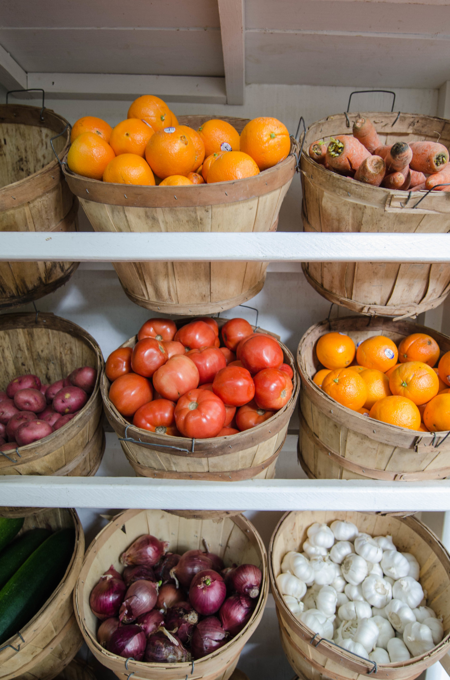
### What's the real length of the orange located at (x=397, y=412), longest dimension? In mm, please.
74

### Is the red tomato located at (x=200, y=414) small enough across to fit a 60 mm opening? Return a boolean.
False

### Estimate the carrot located at (x=345, y=153)'s real width, not how big it looks in the image. In mm, please.
62

